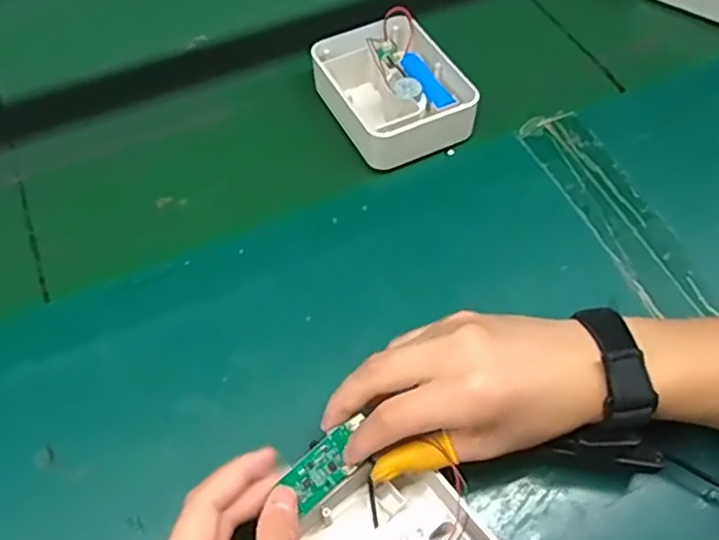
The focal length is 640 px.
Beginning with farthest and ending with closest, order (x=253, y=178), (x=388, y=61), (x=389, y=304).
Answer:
(x=388, y=61)
(x=253, y=178)
(x=389, y=304)

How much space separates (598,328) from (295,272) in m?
0.210

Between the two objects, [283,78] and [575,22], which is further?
[575,22]

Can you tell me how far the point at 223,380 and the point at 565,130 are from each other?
333 millimetres

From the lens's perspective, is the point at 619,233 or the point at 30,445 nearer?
the point at 30,445

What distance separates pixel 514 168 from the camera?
0.510 metres

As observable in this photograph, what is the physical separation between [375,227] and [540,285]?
126 mm

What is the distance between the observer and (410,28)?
0.560 metres

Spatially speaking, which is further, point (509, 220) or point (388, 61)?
point (388, 61)

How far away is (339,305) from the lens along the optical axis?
447 millimetres

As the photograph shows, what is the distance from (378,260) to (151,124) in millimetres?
227

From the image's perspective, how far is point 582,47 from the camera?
1.961ft

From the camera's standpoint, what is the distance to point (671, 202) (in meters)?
0.485

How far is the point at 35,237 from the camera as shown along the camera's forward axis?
0.493m

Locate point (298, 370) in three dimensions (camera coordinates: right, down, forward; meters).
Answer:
(-0.041, 0.067, 0.427)

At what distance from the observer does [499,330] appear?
328 millimetres

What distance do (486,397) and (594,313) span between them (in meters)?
0.095

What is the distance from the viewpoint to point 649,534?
37.2 cm

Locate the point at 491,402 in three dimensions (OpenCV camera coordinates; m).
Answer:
(0.063, 0.063, 0.305)

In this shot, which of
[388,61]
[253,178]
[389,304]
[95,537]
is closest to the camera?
[95,537]

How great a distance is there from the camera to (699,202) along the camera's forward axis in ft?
1.592

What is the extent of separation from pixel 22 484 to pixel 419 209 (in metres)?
0.323

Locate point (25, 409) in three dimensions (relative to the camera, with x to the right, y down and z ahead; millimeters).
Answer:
(-214, 89, 413)
